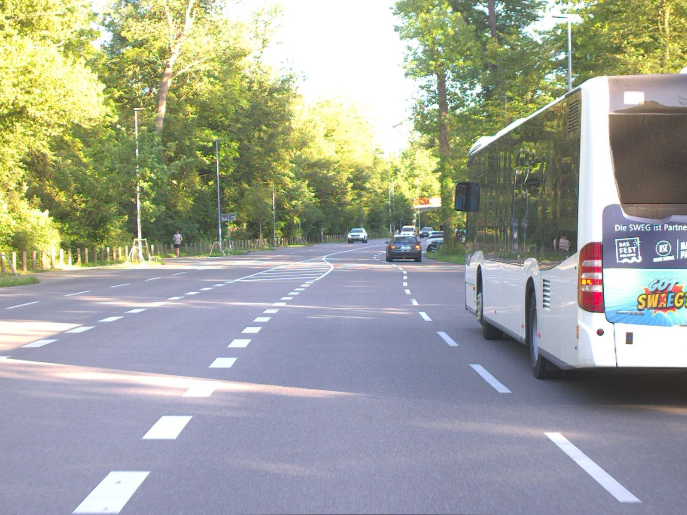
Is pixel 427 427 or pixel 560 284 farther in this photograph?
pixel 560 284

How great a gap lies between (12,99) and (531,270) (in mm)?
32639

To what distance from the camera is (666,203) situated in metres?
11.5

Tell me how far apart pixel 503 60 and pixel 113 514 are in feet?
229

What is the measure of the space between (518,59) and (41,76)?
34155 mm

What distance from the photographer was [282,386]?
14.7m

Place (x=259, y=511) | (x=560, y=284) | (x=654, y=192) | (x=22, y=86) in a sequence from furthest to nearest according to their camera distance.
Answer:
(x=22, y=86) > (x=560, y=284) > (x=654, y=192) > (x=259, y=511)

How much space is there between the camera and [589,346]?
12.5m

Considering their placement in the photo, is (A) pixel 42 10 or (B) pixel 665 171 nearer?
(B) pixel 665 171

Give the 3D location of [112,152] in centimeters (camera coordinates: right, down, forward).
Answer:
(-1210, -547, 7709)

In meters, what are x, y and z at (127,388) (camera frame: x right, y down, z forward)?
(-2.11, 1.28, 14.44)

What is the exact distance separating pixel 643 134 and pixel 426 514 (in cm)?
466

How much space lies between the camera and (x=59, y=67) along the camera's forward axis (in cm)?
4863

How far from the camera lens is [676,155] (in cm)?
1156

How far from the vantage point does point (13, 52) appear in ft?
161

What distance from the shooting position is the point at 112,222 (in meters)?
79.7

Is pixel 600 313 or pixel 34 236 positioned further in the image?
pixel 34 236

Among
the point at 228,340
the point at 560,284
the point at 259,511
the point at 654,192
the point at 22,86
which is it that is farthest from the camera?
the point at 22,86

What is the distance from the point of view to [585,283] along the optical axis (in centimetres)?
1263

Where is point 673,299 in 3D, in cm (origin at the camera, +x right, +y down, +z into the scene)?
(259, 33, 1152)

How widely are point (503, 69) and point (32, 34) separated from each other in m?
32.5

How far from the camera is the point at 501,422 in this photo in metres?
12.0

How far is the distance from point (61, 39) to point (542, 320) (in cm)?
4015
